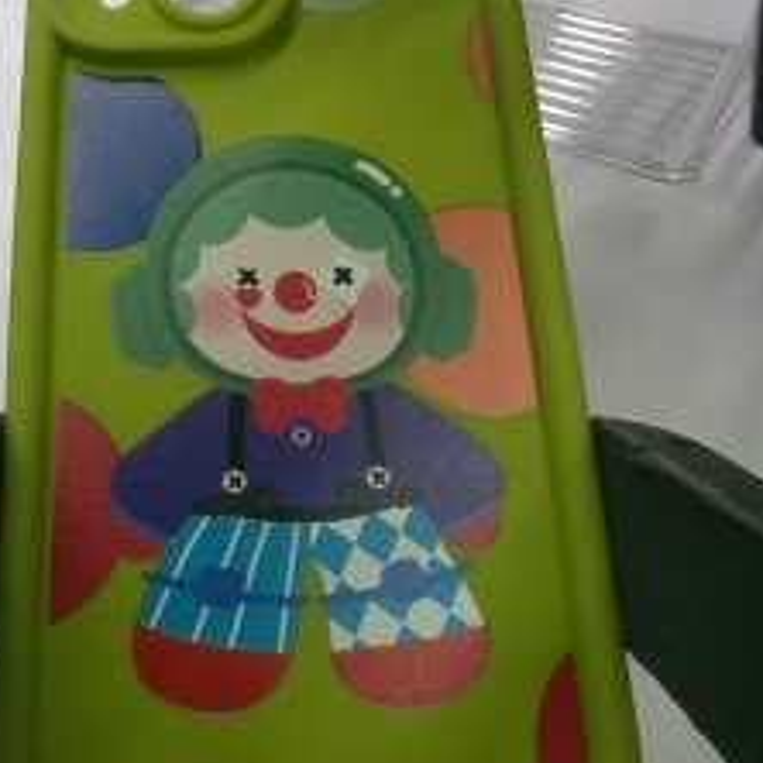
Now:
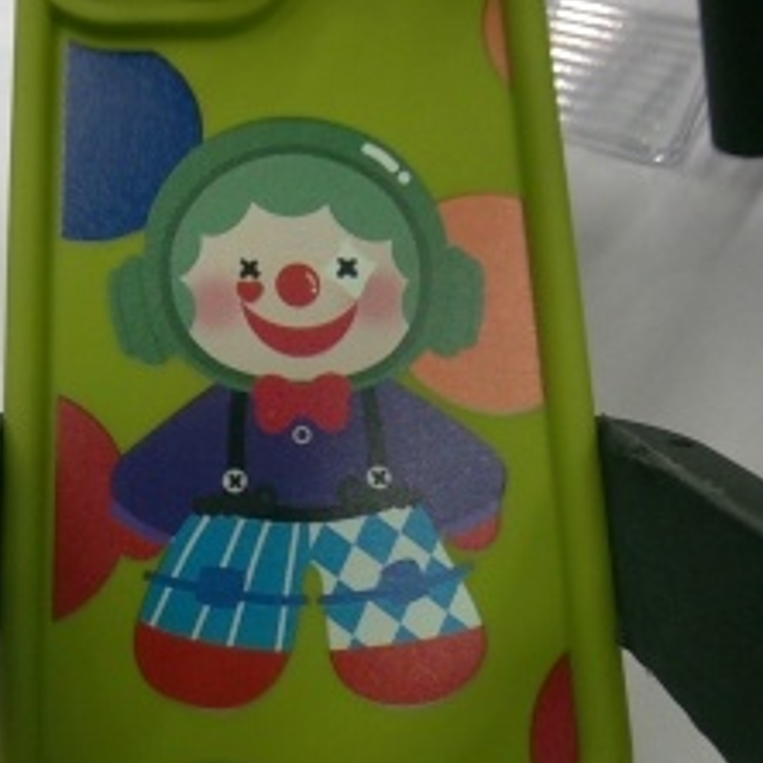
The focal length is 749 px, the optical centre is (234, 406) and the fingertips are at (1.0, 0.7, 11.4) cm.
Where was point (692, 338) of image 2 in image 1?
[706, 350]
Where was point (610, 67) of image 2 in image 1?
[624, 86]
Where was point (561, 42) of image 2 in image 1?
[577, 61]
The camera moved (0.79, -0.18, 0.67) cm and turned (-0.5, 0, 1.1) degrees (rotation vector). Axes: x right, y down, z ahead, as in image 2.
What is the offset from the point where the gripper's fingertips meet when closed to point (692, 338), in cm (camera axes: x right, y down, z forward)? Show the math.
In image 1: (706, 350)
Lens distortion: small
With the camera's turn undone = (706, 350) rotated by (0.5, 0, -1.1) degrees = (705, 334)
Shift in x = 705 - 692 = 13 px
Pixels from centre = 705 - 234 = 471 px
Depth = (focal length × move right - pixels from centre × move ahead) / shift = (749 × 0.79 - 471 × 0.67) / 13 = (591.71 - 315.57) / 13 = 276.14 / 13 = 21.2 cm
Right of the camera = (x - centre x) × depth / focal length = (692 - 234) × 21.2 / 749 = 13.0 cm
Down from the camera = (y - centre y) × depth / focal length = (338 - 406) × 21.2 / 749 = -1.9 cm
Offset = (right, down, depth) - fingertips = (13.0, -1.9, 21.2) - (1.0, 0.7, 11.4) = (12.0, -2.6, 9.8) cm
Between the fingers? no
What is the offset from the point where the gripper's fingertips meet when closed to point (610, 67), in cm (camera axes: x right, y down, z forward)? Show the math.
In image 1: (624, 86)
Lens distortion: small, but the point shifts too little to triangulate reliably
Depth by eye ≈ 28.1 cm
Right of the camera ≈ 14.3 cm
Down from the camera ≈ -12.9 cm
Offset = (right, down, depth) - fingertips = (14.3, -12.9, 28.1) - (1.0, 0.7, 11.4) = (13.3, -13.6, 16.7) cm
Between the fingers? no
